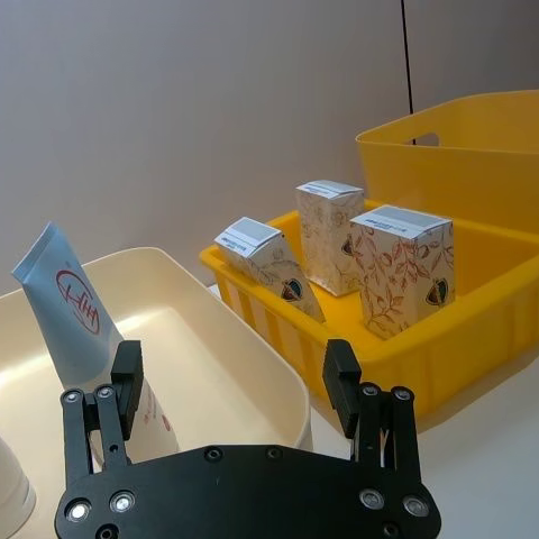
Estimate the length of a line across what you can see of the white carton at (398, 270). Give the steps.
True size ≈ 6.5 cm
Edge pixels: (360, 273), (453, 266)
Size in the image = √((453 − 360)² + (273 − 266)²) = 93 px
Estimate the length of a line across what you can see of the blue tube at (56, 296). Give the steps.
True size ≈ 6.9 cm
Edge pixels: (30, 250), (100, 374)
Size in the image = √((100 − 30)² + (374 − 250)²) = 142 px
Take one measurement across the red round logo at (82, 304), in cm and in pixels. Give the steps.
True size ≈ 3.6 cm
Edge pixels: (62, 271), (99, 330)
Size in the image = √((99 − 62)² + (330 − 271)²) = 70 px
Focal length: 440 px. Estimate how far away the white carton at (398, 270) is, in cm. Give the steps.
Depth = focal length × true size ÷ size in the image = 440 × 6.5 ÷ 93 = 30.8 cm
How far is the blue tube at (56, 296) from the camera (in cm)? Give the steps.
Depth = focal length × true size ÷ size in the image = 440 × 6.9 ÷ 142 = 21.4 cm
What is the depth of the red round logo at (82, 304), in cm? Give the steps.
Depth = focal length × true size ÷ size in the image = 440 × 3.6 ÷ 70 = 22.6 cm
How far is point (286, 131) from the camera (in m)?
0.52
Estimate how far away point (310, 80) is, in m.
0.51
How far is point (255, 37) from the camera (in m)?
0.47
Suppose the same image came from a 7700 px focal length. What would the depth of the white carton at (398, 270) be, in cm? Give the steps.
Depth = focal length × true size ÷ size in the image = 7700 × 6.5 ÷ 93 = 538.2 cm
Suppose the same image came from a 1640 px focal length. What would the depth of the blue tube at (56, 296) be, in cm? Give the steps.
Depth = focal length × true size ÷ size in the image = 1640 × 6.9 ÷ 142 = 79.7 cm
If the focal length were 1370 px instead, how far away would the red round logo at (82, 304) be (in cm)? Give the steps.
Depth = focal length × true size ÷ size in the image = 1370 × 3.6 ÷ 70 = 70.5 cm
